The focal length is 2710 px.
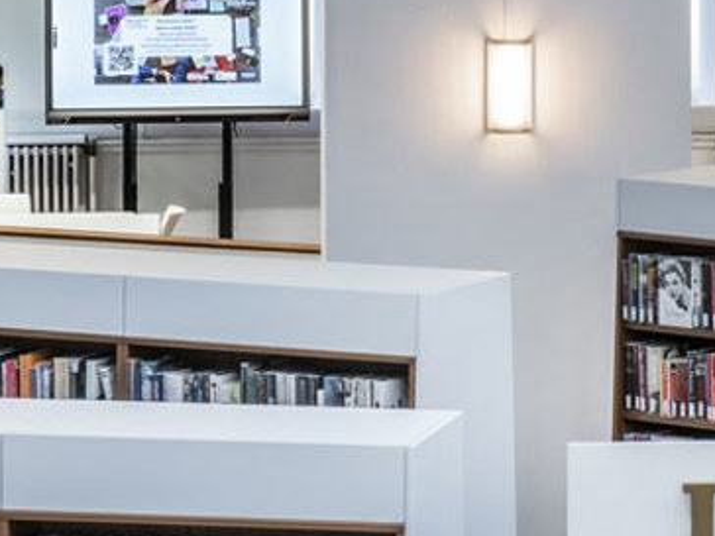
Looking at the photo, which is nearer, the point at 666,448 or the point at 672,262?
the point at 666,448

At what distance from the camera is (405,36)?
10138 millimetres

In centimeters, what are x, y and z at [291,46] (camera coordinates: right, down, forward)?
(-43, -145, 1774)

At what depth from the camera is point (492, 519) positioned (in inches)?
297

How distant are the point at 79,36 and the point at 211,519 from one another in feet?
40.6

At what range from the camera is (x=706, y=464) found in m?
5.01

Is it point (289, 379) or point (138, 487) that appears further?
point (289, 379)

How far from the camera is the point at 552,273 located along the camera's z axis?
10.1 m

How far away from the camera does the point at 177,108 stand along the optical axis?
17.8 m

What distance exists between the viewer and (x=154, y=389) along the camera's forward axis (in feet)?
25.7

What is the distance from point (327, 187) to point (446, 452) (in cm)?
442

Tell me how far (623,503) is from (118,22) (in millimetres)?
13201

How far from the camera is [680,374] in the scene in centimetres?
935

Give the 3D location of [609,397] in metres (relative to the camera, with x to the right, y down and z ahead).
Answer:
(0.94, 0.48, 10.03)

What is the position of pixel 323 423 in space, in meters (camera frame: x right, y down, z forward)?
(-0.08, 0.34, 6.00)

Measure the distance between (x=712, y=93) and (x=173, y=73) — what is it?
398cm

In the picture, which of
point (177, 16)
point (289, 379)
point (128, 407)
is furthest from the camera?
point (177, 16)

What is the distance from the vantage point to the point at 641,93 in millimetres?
10128

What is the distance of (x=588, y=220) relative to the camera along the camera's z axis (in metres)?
10.1

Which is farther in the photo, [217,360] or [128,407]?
[217,360]

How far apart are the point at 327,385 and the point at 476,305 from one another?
19.0 inches

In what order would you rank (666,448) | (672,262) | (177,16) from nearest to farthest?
1. (666,448)
2. (672,262)
3. (177,16)

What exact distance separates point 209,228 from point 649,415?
349 inches
